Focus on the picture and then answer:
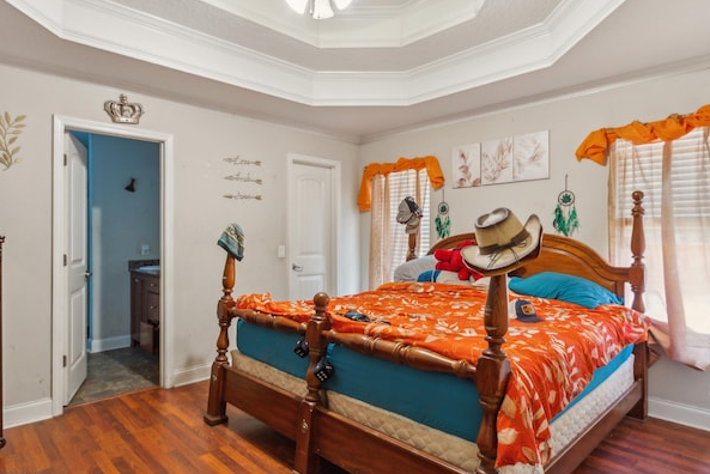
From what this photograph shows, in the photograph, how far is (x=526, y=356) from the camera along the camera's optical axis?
5.62 ft

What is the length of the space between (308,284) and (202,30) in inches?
104

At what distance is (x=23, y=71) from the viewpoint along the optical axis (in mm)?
2881

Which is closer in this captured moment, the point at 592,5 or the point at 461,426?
the point at 461,426

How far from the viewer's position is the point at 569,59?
2897 mm

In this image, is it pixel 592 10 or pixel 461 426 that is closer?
pixel 461 426

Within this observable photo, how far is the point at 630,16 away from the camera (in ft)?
7.78

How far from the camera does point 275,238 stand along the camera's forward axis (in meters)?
4.27

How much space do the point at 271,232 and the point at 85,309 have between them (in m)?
1.76

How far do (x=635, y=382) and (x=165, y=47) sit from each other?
13.0ft

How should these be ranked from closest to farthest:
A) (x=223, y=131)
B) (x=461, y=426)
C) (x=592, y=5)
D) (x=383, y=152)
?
(x=461, y=426) → (x=592, y=5) → (x=223, y=131) → (x=383, y=152)

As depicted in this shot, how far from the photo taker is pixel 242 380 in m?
2.64

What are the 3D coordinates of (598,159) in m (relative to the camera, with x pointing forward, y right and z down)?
(3.28, 1.87, -0.59)

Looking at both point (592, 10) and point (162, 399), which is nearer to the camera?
point (592, 10)

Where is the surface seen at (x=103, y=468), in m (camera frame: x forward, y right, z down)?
(2.25, -1.36, 1.25)

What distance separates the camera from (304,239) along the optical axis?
4645 mm

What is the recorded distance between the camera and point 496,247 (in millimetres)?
1453

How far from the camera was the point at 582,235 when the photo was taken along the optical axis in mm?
3381

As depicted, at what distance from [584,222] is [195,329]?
11.1ft

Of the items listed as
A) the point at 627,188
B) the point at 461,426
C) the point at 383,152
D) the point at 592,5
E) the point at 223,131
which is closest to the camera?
the point at 461,426

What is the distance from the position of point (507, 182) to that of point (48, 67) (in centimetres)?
367

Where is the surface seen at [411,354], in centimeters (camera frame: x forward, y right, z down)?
(170, 23, 48)

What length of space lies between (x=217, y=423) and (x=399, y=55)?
306 centimetres
